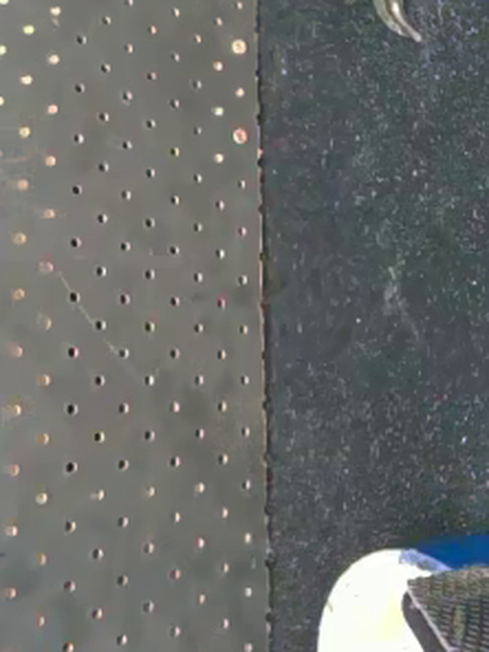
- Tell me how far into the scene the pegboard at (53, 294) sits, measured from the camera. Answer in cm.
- Estimated at 32.4 centimetres.
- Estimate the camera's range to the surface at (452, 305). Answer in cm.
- 28.5 centimetres.
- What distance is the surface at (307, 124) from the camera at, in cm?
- Looks like 35.6 centimetres.
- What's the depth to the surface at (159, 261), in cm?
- The camera is 35.1 centimetres from the surface at (159, 261).
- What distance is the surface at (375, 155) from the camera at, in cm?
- Roughly 31.8 centimetres.
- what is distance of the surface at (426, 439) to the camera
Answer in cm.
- That's 29.5 centimetres.
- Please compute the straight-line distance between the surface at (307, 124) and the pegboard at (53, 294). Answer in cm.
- About 15.0 centimetres apart.
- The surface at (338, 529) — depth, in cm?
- I'd say 33.7 centimetres.
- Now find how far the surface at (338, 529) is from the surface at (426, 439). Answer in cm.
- I'd say 6.9 centimetres.
